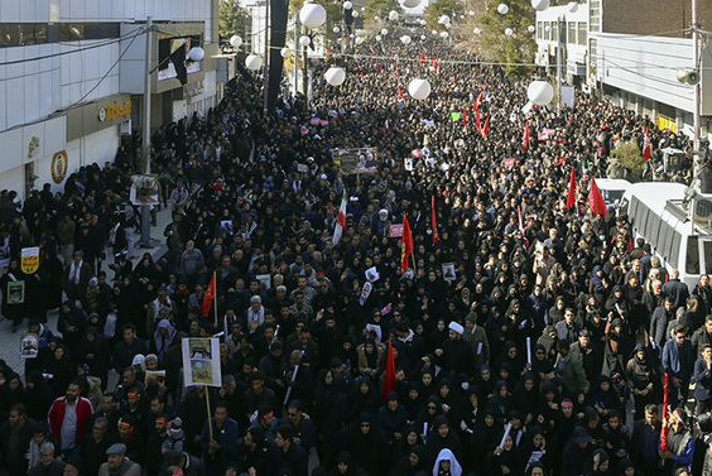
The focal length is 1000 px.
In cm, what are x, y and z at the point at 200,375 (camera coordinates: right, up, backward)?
(-142, -126, -926)

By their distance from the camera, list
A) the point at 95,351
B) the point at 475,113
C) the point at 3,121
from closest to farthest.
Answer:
the point at 95,351 → the point at 3,121 → the point at 475,113

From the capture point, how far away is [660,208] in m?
16.2

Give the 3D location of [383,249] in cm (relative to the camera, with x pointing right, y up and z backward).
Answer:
(44, -18, -1602)

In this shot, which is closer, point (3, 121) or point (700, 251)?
point (700, 251)

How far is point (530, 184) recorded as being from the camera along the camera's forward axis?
859 inches

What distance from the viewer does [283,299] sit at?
41.4 feet

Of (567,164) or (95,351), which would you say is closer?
(95,351)

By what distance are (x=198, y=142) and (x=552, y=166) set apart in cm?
1009

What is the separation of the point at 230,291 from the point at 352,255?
2910 mm

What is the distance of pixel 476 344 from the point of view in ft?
37.9

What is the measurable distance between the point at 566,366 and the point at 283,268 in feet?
15.2

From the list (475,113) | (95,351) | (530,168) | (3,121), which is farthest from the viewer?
(475,113)

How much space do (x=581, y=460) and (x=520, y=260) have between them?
626cm

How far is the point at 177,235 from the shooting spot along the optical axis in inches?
671

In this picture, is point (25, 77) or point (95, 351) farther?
point (25, 77)

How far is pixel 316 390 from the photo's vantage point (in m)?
10.2

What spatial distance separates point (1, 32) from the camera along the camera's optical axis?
65.4ft

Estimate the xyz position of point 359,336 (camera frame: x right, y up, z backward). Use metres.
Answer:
(0.04, -1.22, -12.41)

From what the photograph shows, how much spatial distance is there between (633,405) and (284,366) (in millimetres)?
4411

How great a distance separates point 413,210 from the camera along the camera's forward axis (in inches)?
772

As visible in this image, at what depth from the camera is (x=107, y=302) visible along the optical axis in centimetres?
1267

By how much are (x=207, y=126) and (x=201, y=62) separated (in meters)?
6.93
